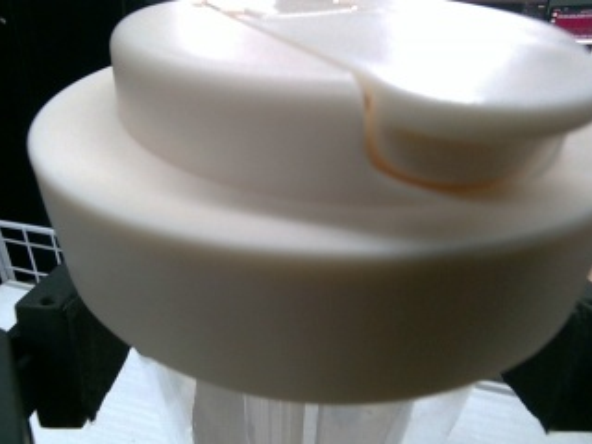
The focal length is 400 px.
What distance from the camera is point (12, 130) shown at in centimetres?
110.2

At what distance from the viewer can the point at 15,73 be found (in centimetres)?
105.2

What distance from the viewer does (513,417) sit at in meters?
0.216

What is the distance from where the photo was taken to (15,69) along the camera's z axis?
104.7cm

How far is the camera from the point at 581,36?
156.6 cm

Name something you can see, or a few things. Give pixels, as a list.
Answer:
- lid (319, 213)
